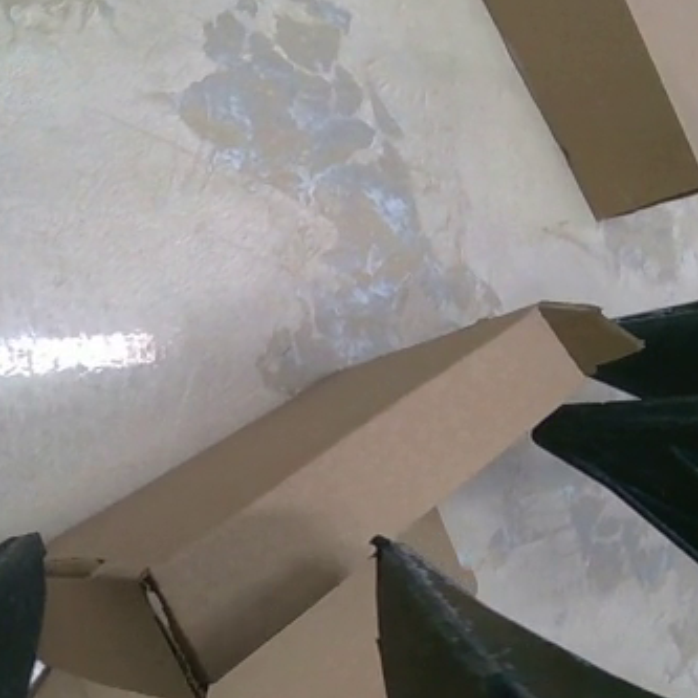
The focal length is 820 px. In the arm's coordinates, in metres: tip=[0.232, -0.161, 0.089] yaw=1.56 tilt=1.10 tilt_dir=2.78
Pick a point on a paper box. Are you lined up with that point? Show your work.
Paper box: at (189, 573)
Spot straight below the gripper: (207, 556)
Error right in the image ≈ -0.007 m
Error up in the image ≈ -0.002 m
Image right, in the arm's axes = (cos(yaw), sin(yaw)) = (cos(1.56), sin(1.56)) = (0.011, 1.000)
Image up, in the arm's axes = (-sin(yaw), cos(yaw)) = (-1.000, 0.011)
Move = error right × image right + error up × image up = -0.007 × (0.011, 1.000) + (-0.002) × (-1.000, 0.011) = (0.002, -0.007) m
Goal = tip + move = (0.232, -0.161) + (0.002, -0.007) = (0.234, -0.168) m
Length of the move = √(0.002² + (-0.007)²) = 0.007 m
Lined up (within 0.02 m)? 0.007 < 0.02, so yes
